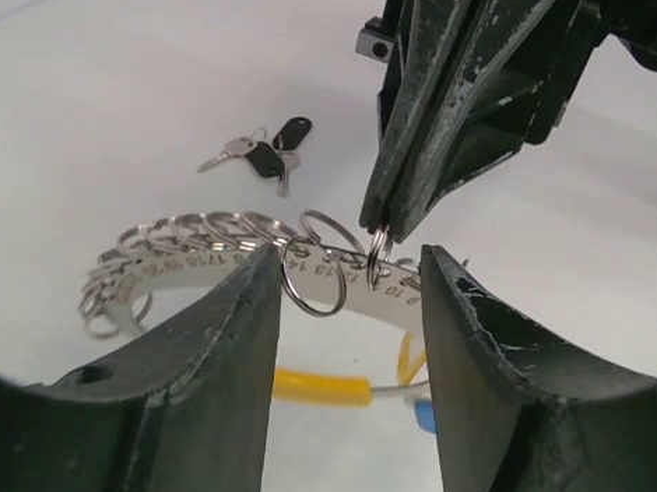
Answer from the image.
Question: The bare silver key at pixel (241, 144) is staying where it is; to get the yellow grip at pixel (302, 387) there, must it go farther from the camera or closer to it?
Answer: farther

Question: relative to the yellow grip at pixel (302, 387), is the bare silver key at pixel (241, 144) down or up in the photo
Answer: up

Question: To align with the stationary gripper, must the bare silver key at pixel (241, 144) move right? True or false?
Answer: true

